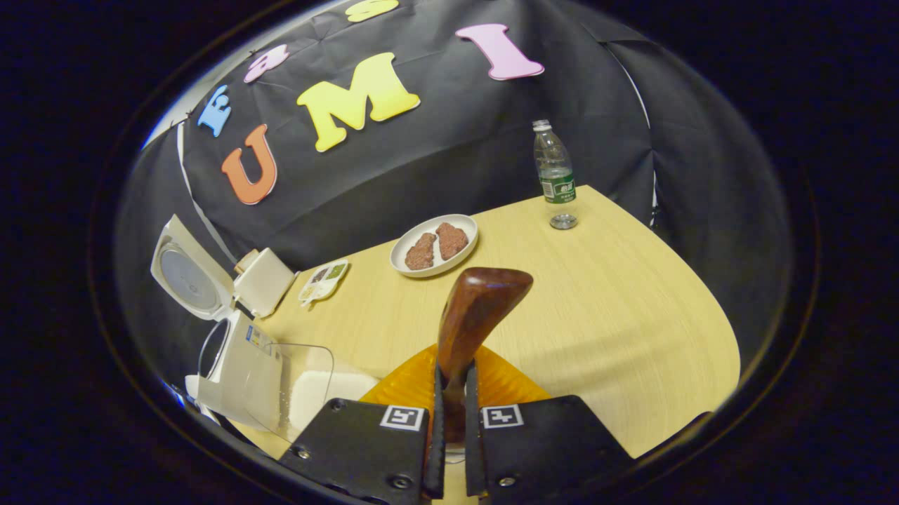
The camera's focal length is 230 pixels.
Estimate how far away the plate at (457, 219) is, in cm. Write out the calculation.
Real span ≈ 19.8 cm
Opposite edges: (392, 265), (477, 227)
Span in pixels = √((477 - 392)² + (265 - 227)²) = 93 px
Distance = focal length · real span / span in pixels = 230 · 19.8 / 93 = 49.0 cm
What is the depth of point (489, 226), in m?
0.484
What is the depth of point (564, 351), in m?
0.208
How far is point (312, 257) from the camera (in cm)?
74.6
